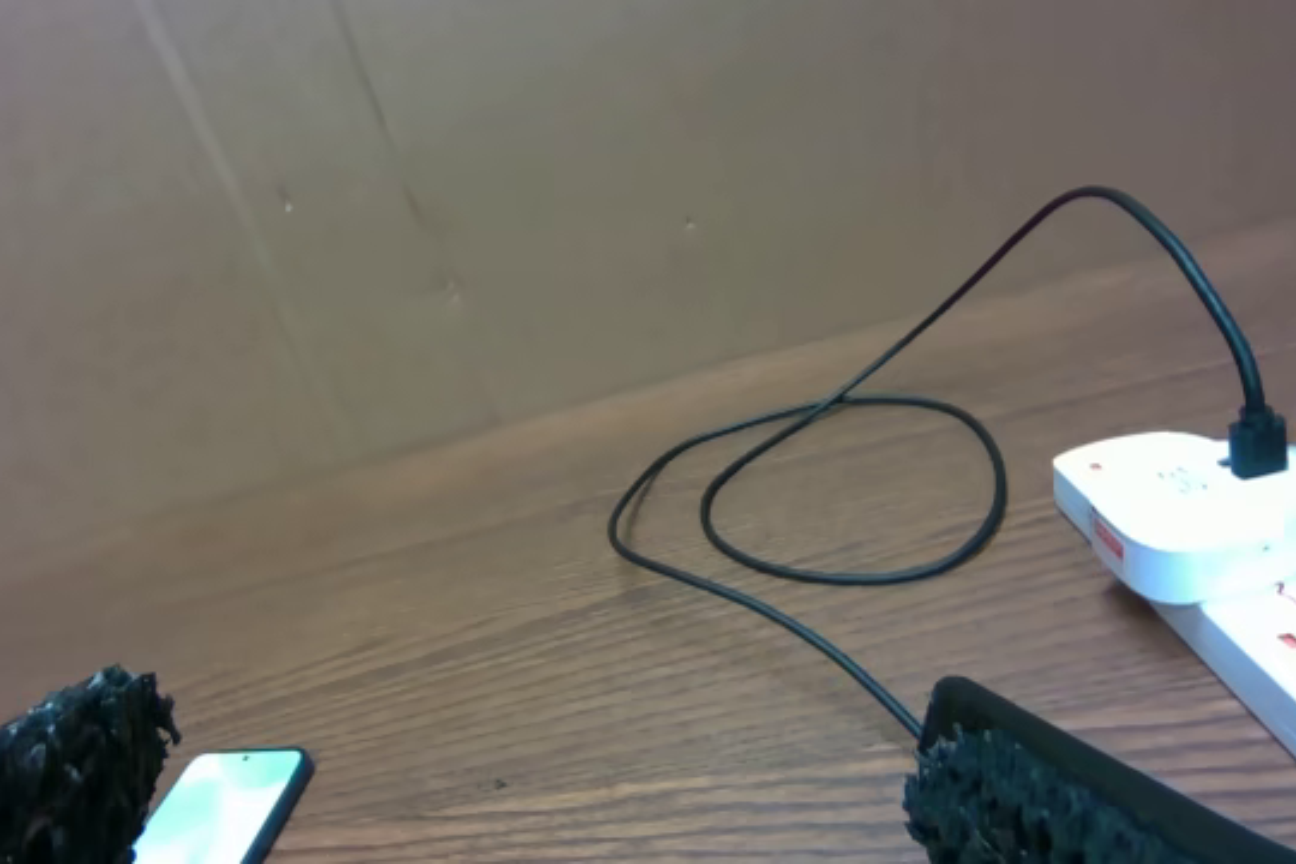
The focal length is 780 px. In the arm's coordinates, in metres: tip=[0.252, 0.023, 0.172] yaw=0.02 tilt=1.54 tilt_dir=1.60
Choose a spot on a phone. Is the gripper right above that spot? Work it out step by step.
Phone: pixel (214, 824)
Spot straight below the gripper: below the picture
Error right in the picture ≈ -0.219 m
Error up in the picture ≈ 0.161 m
Picture right, in the arm's axes = (cos(yaw), sin(yaw)) = (cos(0.02), sin(0.02)) = (1.000, 0.020)
Picture up, in the arm's axes = (-sin(yaw), cos(yaw)) = (-0.020, 1.000)
Move = error right * picture right + error up * picture up = -0.219 * (1.000, 0.020) + 0.161 * (-0.020, 1.000) = (-0.222, 0.157) m
Target = tip + move = (0.252, 0.023) + (-0.222, 0.157) = (0.030, 0.180) m
Distance to move = sqrt((-0.222)^2 + 0.157^2) = 0.272 m
Lined up (within 0.02 m)? 0.272 >= 0.02, so no
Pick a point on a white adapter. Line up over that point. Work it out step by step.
White adapter: pixel (1203, 536)
Spot straight below the gripper: below the picture
Error right in the picture ≈ 0.180 m
Error up in the picture ≈ 0.141 m
Picture right, in the arm's axes = (cos(yaw), sin(yaw)) = (cos(0.02), sin(0.02)) = (1.000, 0.020)
Picture up, in the arm's axes = (-sin(yaw), cos(yaw)) = (-0.020, 1.000)
Move = error right * picture right + error up * picture up = 0.180 * (1.000, 0.020) + 0.141 * (-0.020, 1.000) = (0.177, 0.145) m
Target = tip + move = (0.252, 0.023) + (0.177, 0.145) = (0.429, 0.168) m
Distance to move = sqrt(0.177^2 + 0.145^2) = 0.229 m
Lined up before moving (within 0.02 m)? 0.229 >= 0.02, so no
